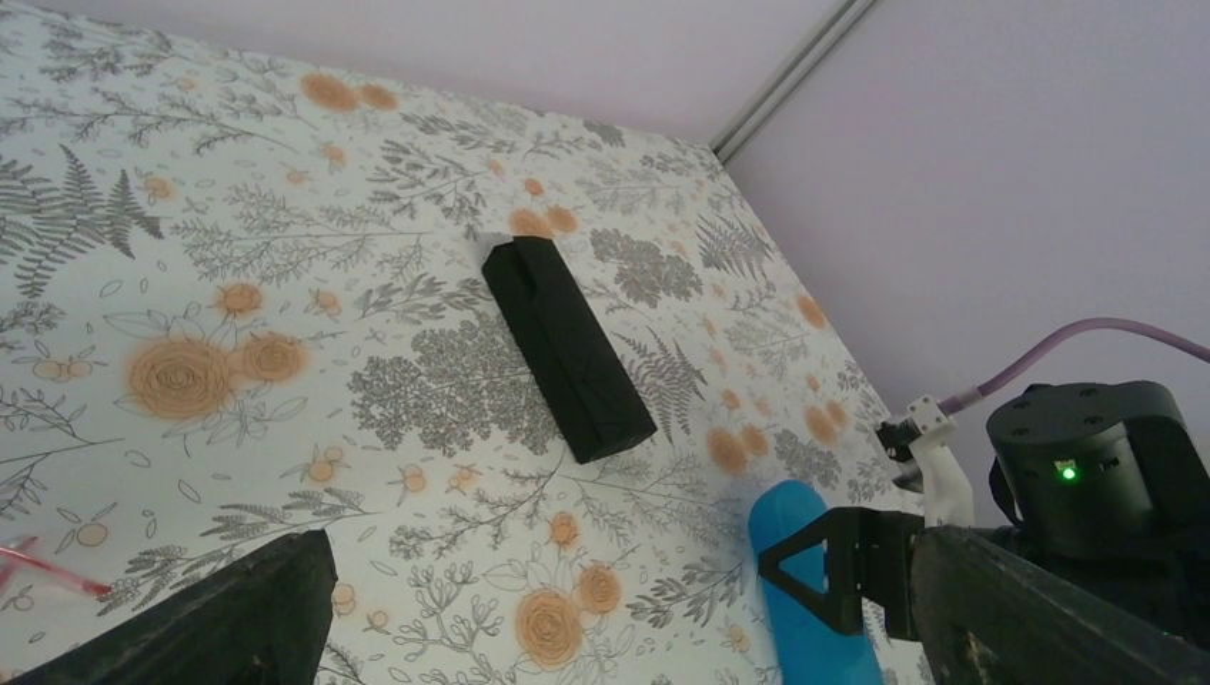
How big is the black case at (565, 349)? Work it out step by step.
Physical size ≈ 16.2 cm
Edge pixels: (508, 244), (620, 450)
Size in the image = sqrt((620 - 508)^2 + (450 - 244)^2) = 234 px
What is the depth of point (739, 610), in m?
0.406
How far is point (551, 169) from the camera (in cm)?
57.7
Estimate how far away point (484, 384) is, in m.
0.392
